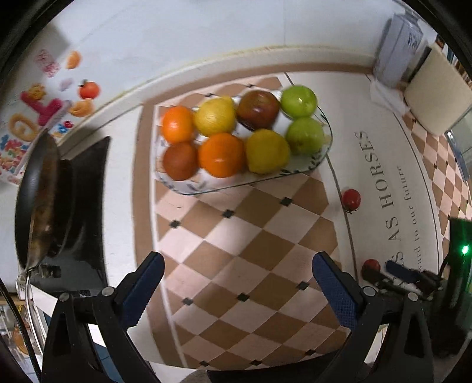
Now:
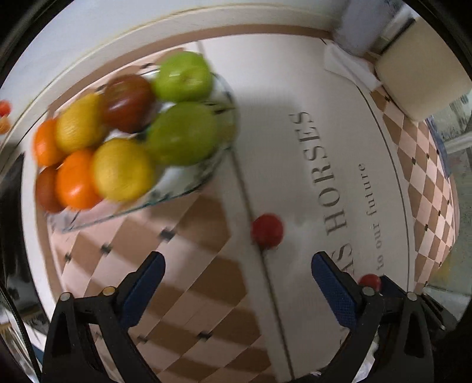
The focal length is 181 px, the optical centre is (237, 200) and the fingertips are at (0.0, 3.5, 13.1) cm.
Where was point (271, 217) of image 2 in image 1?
[354, 191]
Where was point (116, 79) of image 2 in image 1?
[255, 93]
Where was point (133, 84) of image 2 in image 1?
[271, 98]
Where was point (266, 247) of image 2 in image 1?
[349, 212]
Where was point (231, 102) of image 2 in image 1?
[326, 121]
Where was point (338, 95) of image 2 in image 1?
[381, 120]
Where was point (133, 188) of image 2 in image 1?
[281, 160]
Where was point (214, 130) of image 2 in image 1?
[322, 136]
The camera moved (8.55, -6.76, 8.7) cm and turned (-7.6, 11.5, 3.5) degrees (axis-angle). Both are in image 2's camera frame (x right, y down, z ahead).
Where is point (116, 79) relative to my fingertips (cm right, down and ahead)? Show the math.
Same point in image 1: (255, 93)
Lens distortion: too large to triangulate
Depth by eye ≈ 11.2 cm
Right of the camera ≈ -11.3 cm
Down from the camera ≈ -11.2 cm
Offset = (right, down, depth) − fingertips = (-11.3, -11.2, 11.2) − (0.0, 3.5, 13.1) = (-11.3, -14.7, -1.9) cm
Between the fingers? no
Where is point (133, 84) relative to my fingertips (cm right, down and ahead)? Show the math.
Same point in image 1: (271, 98)
Lens distortion: too large to triangulate
Depth by eye ≈ 11.5 cm
Right of the camera ≈ -9.1 cm
Down from the camera ≈ -10.2 cm
Offset = (right, down, depth) − fingertips = (-9.1, -10.2, 11.5) − (0.0, 3.5, 13.1) = (-9.1, -13.7, -1.6) cm
Between the fingers? no
